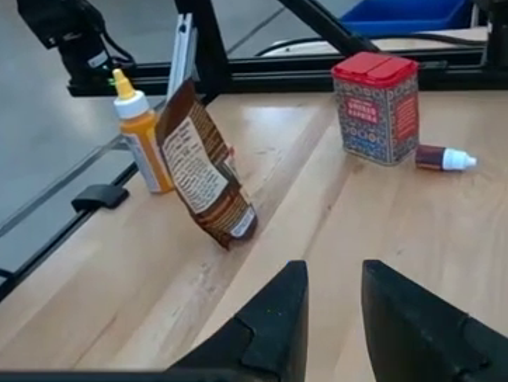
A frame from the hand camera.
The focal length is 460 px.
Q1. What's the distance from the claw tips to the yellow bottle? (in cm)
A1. 34.0

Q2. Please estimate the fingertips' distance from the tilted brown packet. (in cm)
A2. 24.1

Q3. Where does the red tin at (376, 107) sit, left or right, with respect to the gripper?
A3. right

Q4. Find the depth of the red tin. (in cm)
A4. 37.8

